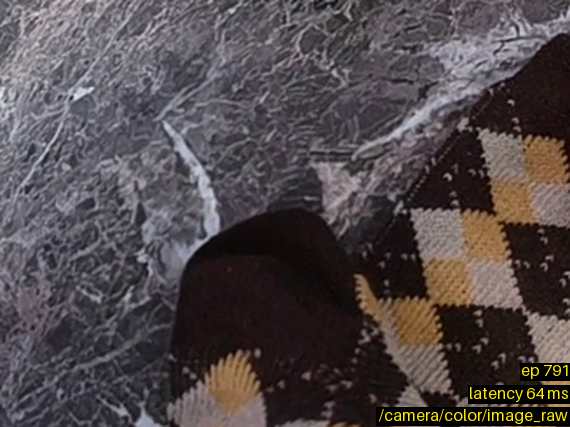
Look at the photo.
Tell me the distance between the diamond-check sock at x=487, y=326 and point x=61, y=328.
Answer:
Around 13.2 cm.
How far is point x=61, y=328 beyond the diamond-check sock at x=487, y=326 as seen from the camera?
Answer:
Around 4.7 cm.
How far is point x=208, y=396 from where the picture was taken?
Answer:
Around 12.5 cm.
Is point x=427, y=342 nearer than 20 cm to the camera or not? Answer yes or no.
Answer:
Yes.
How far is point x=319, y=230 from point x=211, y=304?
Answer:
Around 3.0 cm.
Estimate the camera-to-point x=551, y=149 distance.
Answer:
Around 14.7 cm.
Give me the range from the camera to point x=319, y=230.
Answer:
Around 13.6 cm.
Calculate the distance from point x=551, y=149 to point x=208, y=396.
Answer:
Around 10.6 cm.
